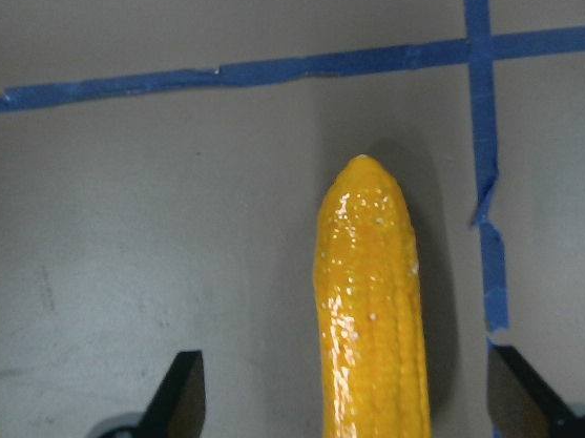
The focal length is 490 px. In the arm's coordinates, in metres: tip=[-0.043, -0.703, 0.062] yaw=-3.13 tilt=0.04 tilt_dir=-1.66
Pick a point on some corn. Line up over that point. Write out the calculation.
Corn: pixel (366, 267)
Spot straight below the gripper: (339, 342)
Gap right in the image ≈ 0.009 m
Gap up in the image ≈ 0.028 m
Image right, in the arm's axes = (cos(yaw), sin(yaw)) = (cos(-3.13), sin(-3.13)) = (-1.000, -0.012)
Image up, in the arm's axes = (-sin(yaw), cos(yaw)) = (0.012, -1.000)
Move = gap right × image right + gap up × image up = 0.009 × (-1.000, -0.012) + 0.028 × (0.012, -1.000) = (-0.009, -0.028) m
Target = tip + move = (-0.043, -0.703) + (-0.009, -0.028) = (-0.052, -0.731) m
Distance to move = √((-0.009)² + (-0.028)²) = 0.029 m
Lined up already (within 0.02 m)? 0.029 ≥ 0.02, so no
